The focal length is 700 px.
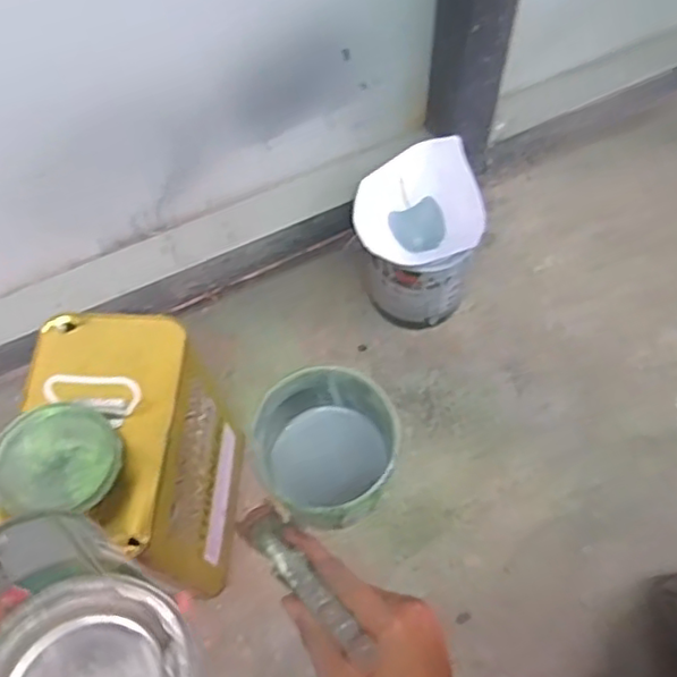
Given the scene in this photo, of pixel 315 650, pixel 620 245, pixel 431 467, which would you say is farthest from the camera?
pixel 620 245

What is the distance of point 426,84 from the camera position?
0.656m

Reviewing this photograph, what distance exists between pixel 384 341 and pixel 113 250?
0.970ft

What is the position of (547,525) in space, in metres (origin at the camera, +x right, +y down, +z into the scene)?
(0.202, 0.181, 0.670)

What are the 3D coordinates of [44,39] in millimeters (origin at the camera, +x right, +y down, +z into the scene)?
(-236, -241, 566)

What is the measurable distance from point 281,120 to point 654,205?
49.0cm

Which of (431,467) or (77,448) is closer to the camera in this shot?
(77,448)

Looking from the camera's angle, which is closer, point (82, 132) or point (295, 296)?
point (82, 132)

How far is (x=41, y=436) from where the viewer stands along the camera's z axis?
0.465m

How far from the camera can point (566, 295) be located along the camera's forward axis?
796mm

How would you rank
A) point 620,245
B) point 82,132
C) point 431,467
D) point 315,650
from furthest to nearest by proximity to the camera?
point 620,245 → point 431,467 → point 82,132 → point 315,650

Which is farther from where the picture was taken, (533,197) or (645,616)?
(533,197)

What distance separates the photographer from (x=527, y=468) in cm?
69.3

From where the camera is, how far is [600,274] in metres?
0.813

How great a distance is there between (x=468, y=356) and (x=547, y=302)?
0.389ft

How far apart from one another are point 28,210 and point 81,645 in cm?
49.3

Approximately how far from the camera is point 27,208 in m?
0.630

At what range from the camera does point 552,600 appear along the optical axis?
648mm

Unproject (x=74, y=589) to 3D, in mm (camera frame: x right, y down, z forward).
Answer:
(-87, 83, 234)

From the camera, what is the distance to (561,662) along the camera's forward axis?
2.072 ft

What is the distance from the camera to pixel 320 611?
40.5cm

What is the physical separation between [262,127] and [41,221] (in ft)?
0.717

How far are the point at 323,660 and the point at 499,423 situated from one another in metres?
0.356
